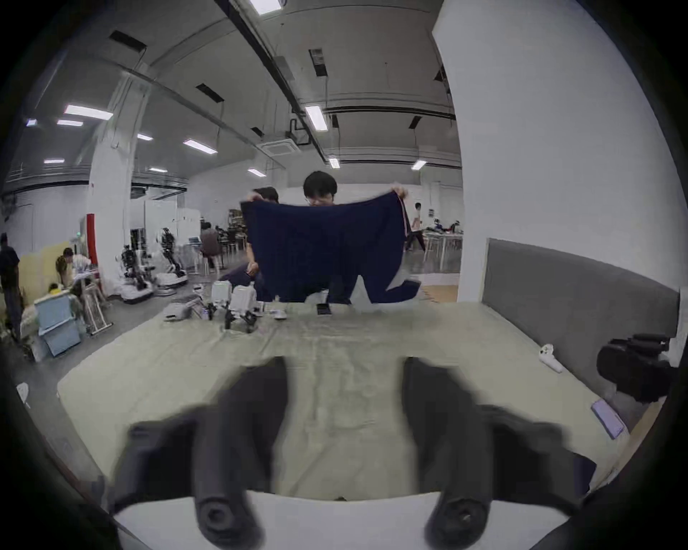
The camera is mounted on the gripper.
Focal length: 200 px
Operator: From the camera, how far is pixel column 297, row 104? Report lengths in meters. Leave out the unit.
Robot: 3.201
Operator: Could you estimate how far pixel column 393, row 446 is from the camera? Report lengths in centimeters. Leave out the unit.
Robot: 30.9
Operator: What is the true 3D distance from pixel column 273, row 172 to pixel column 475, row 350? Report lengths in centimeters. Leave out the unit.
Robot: 960.4
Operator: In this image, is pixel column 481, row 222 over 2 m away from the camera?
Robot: no
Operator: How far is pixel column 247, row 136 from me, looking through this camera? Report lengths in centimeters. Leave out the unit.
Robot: 669.6
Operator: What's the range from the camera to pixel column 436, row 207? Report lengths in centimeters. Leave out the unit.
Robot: 820.6
